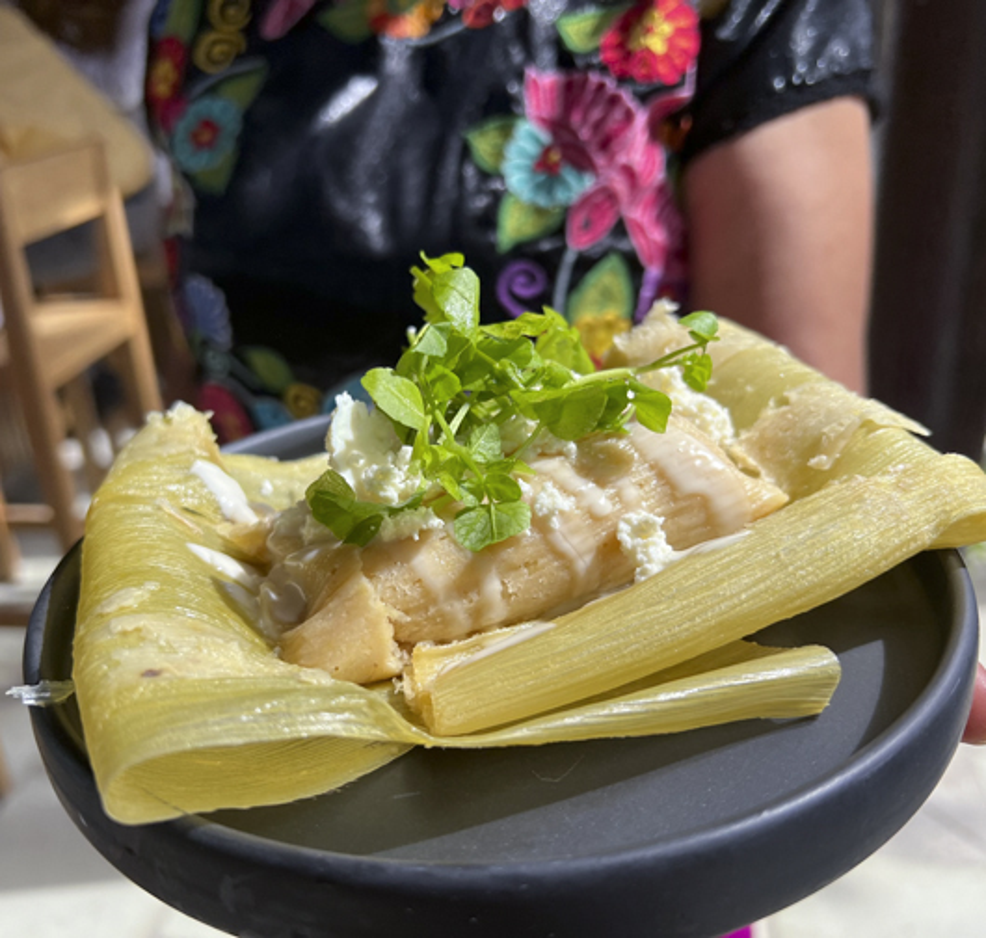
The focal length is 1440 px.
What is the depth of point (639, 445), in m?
0.36
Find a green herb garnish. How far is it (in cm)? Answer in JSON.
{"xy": [490, 397], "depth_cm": 35.0}
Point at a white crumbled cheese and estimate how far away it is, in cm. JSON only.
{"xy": [369, 453], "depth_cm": 34.3}
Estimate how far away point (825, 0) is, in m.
0.51
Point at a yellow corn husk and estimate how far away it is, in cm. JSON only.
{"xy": [274, 711], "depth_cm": 29.9}
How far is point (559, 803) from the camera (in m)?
0.30
